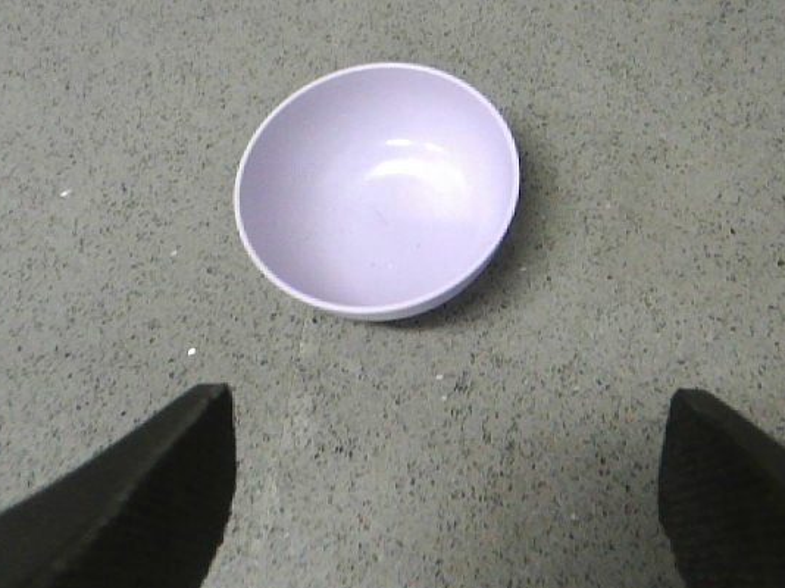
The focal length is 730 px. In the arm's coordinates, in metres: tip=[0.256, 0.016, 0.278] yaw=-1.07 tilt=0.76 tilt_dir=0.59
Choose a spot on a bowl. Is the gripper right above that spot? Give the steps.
Bowl: at (378, 178)
Going straight down, the gripper lands at: (484, 514)
Offset right in the picture: about -0.055 m
Offset up in the picture: about 0.167 m
Picture right, in the arm's axes = (cos(yaw), sin(yaw)) = (cos(-1.07), sin(-1.07)) = (0.480, -0.877)
Picture up, in the arm's axes = (-sin(yaw), cos(yaw)) = (0.877, 0.480)
Move = offset right * picture right + offset up * picture up = -0.055 * (0.480, -0.877) + 0.167 * (0.877, 0.480) = (0.120, 0.128) m
Goal = tip + move = (0.256, 0.016) + (0.120, 0.128) = (0.376, 0.144) m
Distance to move = sqrt(0.120^2 + 0.128^2) = 0.175 m
Lined up (within 0.02 m)? 0.175 >= 0.02, so no
